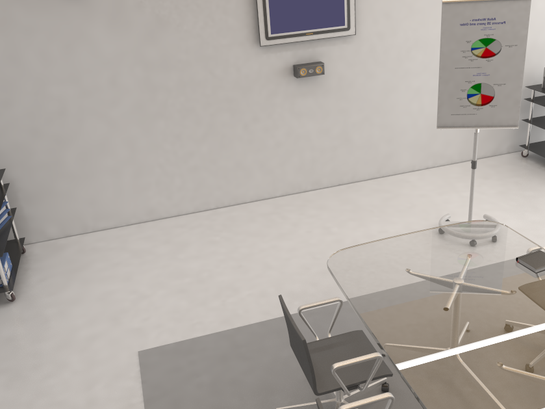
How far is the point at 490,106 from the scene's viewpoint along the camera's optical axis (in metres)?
4.76

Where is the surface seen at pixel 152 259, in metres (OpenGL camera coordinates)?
(-1.11, -0.50, -5.34)

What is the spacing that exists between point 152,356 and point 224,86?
279cm

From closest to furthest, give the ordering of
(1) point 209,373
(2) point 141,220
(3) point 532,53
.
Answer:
1. (1) point 209,373
2. (2) point 141,220
3. (3) point 532,53

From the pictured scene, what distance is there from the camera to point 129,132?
18.5 ft

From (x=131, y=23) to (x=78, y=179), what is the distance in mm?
1604

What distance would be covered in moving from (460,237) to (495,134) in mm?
3504

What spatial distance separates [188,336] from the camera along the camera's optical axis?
4278 millimetres

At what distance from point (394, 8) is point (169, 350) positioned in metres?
4.05

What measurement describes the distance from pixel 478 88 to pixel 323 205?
80.8 inches

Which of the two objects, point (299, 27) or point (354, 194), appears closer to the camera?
point (299, 27)

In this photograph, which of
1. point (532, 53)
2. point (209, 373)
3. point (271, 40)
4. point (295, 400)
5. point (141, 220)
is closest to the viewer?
point (295, 400)

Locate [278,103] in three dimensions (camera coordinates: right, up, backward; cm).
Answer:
(7, 105, -594)

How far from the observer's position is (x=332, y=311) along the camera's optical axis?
14.5 feet

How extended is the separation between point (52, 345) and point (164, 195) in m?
2.09

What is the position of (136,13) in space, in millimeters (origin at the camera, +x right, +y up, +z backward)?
(-1236, 1734, -5219)

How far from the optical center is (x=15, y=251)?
5391 millimetres

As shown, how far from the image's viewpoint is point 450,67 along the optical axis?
4674mm

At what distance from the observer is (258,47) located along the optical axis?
5648 mm

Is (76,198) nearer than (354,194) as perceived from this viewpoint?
Yes

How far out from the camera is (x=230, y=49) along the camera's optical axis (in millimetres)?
5581

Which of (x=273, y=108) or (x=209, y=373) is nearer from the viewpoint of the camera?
(x=209, y=373)

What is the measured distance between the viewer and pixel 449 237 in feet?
12.6
